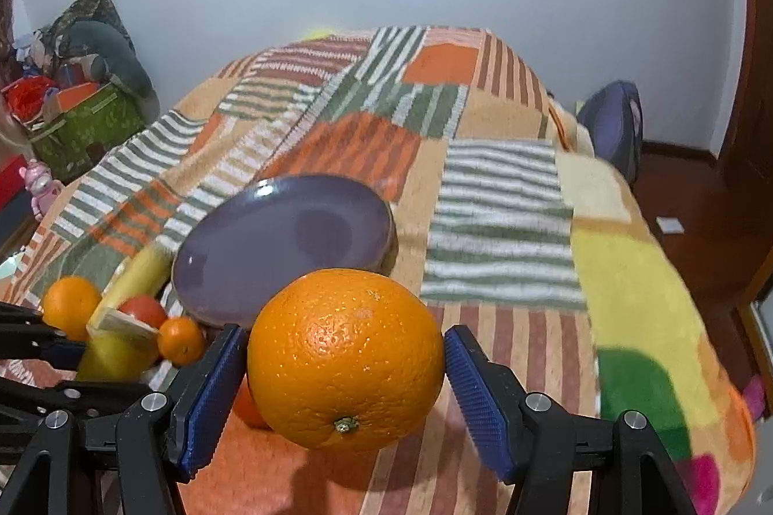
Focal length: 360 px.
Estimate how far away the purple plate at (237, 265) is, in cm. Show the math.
True size ≈ 19.2 cm
Opposite edges: (174, 290), (381, 199)
Size in pixels = sqrt((381 - 174)^2 + (290 - 199)^2) = 226 px
Depth = focal length * true size / size in pixels = 360 * 19.2 / 226 = 30.6 cm
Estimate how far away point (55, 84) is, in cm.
112.4
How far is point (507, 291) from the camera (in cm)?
23.7
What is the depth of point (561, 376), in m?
0.18
